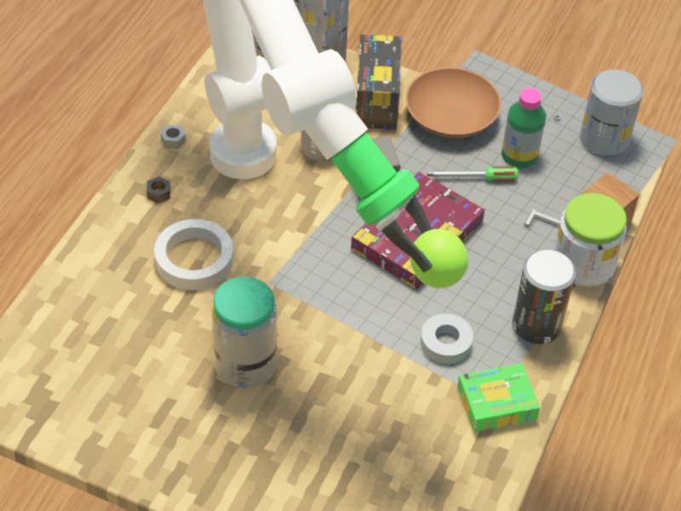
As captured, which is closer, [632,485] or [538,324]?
[538,324]

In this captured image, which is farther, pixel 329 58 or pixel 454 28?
pixel 454 28

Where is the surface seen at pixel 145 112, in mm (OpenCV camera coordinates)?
(-463, -340, 3413)

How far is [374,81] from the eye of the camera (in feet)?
6.808

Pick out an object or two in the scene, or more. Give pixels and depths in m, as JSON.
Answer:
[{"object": "jar", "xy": [244, 332], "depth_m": 1.724}]

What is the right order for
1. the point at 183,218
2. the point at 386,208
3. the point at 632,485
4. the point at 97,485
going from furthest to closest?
1. the point at 632,485
2. the point at 183,218
3. the point at 97,485
4. the point at 386,208

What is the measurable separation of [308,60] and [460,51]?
208.5 cm

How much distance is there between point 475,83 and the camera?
2.154 metres

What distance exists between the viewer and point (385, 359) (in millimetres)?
1852

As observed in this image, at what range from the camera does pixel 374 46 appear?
2123 mm

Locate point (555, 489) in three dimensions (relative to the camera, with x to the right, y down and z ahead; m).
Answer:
(0.419, 0.455, 2.792)

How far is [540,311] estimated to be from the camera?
1.818m

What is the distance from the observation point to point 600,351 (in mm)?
3008

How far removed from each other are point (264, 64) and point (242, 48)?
53 mm

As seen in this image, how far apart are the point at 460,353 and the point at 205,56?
0.672m

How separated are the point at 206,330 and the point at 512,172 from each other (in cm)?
50.4

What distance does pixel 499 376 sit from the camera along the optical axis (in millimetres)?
1807

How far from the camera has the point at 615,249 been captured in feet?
6.187
